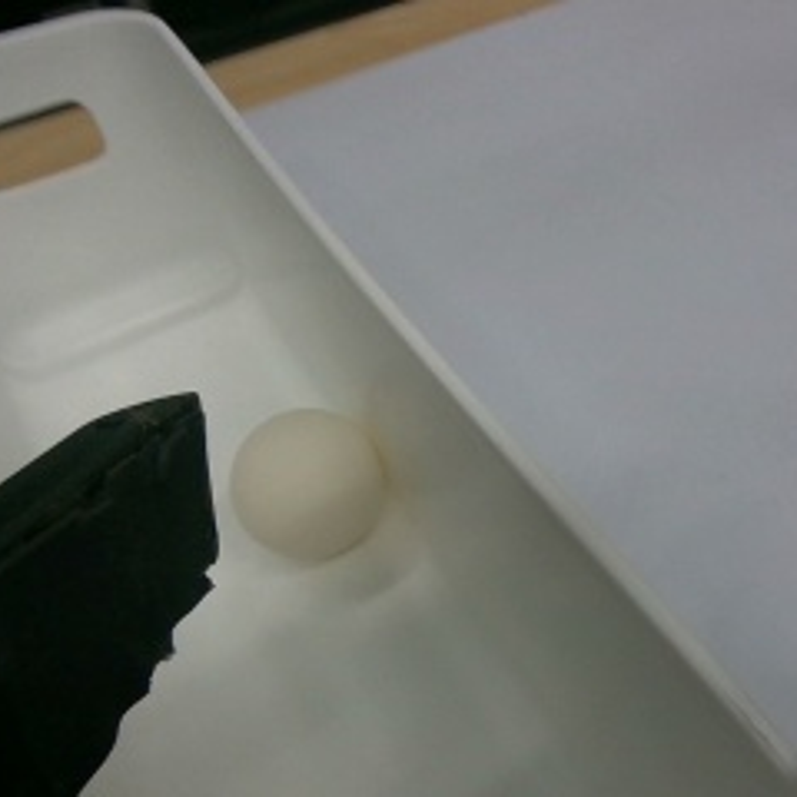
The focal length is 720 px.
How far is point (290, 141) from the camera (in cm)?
33.8
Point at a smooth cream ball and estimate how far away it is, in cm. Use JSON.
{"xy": [303, 476], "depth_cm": 18.4}
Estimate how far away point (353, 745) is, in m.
0.175
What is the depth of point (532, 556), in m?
0.131
